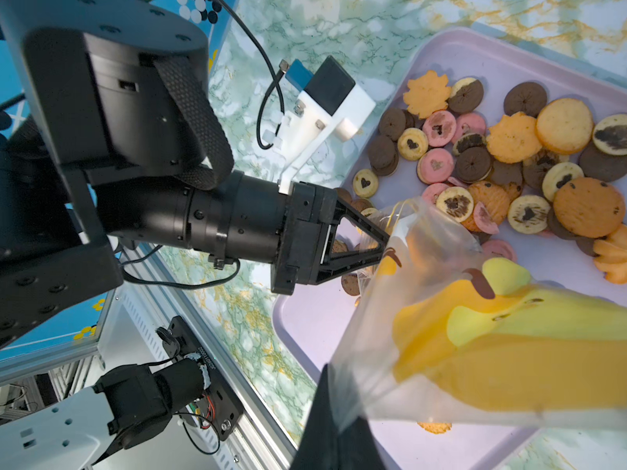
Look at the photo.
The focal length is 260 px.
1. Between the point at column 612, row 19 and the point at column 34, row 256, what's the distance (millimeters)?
Best guess: 409 millimeters.
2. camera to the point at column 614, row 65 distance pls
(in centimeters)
That's 19 centimeters.
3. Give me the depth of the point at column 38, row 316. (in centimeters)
About 14 centimeters from the camera.
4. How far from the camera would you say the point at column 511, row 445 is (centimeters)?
23 centimeters or so.
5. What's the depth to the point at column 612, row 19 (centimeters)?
The camera is 19 centimeters from the point at column 612, row 19.
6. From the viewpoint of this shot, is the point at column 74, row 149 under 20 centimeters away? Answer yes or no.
Yes
